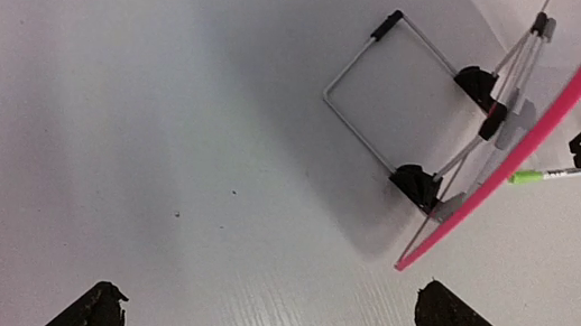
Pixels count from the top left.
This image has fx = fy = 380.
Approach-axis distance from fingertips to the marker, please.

0.243 m

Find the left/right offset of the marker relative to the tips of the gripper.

0.291 m right

